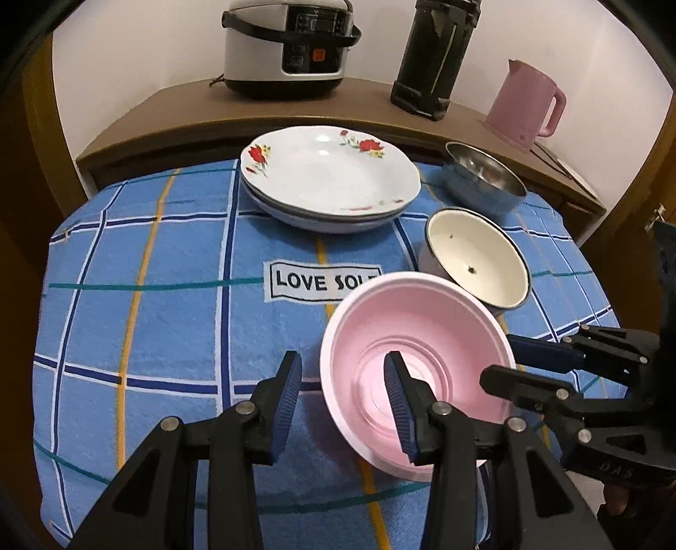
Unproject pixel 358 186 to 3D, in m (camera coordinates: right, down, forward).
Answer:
(0.018, -0.100, 0.235)

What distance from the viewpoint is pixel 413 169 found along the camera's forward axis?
0.747 ft

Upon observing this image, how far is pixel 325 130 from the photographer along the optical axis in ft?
0.843

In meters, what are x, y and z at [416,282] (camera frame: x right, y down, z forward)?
(0.044, -0.005, 0.143)

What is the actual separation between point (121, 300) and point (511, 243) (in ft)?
1.082

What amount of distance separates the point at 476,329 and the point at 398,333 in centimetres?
4.9

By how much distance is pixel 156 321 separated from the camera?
14.5 cm

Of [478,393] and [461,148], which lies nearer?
[478,393]

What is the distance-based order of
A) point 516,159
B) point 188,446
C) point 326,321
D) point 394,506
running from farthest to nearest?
point 516,159 > point 326,321 > point 394,506 > point 188,446

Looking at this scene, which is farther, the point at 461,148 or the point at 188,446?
the point at 461,148

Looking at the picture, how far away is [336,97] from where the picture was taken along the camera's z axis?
13.32 inches

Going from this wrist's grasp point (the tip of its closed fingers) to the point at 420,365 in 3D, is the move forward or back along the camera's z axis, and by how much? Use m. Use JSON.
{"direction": "forward", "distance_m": 0.025}

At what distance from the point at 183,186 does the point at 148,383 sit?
192 mm

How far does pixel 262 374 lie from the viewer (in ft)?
0.464

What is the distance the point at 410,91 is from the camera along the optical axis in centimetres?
32.3

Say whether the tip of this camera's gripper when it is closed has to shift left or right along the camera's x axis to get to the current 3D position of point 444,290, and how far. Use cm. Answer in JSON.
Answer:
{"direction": "right", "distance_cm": 6.2}

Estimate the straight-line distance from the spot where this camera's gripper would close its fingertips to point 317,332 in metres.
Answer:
0.035

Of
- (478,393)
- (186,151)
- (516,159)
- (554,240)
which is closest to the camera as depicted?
(478,393)

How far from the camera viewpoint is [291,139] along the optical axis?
0.244 m

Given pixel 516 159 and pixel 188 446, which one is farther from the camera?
pixel 516 159

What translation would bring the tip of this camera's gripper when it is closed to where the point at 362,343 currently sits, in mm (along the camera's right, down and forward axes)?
(13, -5, 15)

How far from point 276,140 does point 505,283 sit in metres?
0.262

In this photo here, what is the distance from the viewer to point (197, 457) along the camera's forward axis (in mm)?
63

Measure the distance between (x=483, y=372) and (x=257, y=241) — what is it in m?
0.182

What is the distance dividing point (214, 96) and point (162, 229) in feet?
0.993

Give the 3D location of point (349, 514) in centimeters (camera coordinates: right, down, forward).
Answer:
(0.5, 12.1, 10.2)

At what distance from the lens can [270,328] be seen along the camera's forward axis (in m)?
0.158
